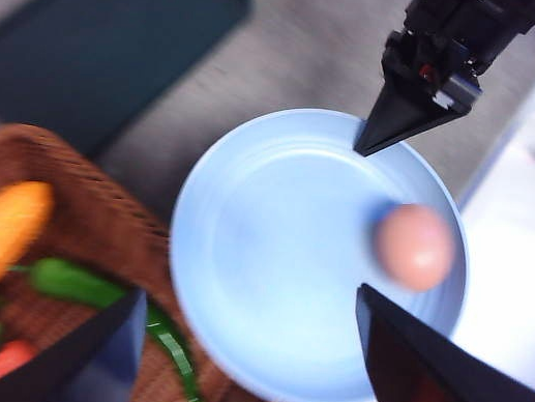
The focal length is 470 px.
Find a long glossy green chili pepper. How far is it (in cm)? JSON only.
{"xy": [57, 278], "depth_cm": 35.0}
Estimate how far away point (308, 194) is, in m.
0.328
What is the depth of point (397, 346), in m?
0.096
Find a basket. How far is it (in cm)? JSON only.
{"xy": [98, 227], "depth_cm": 38.9}
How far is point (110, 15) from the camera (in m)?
0.478
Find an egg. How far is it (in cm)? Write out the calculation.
Position in the image: (414, 237)
Endpoints: (388, 274), (442, 219)
Size in pixels = sqrt((442 - 388)^2 + (274 - 219)^2) = 77 px
Physical size ≈ 4.9 cm
Depth = focal length * physical size / size in pixels = 470 * 4.9 / 77 = 29.9 cm
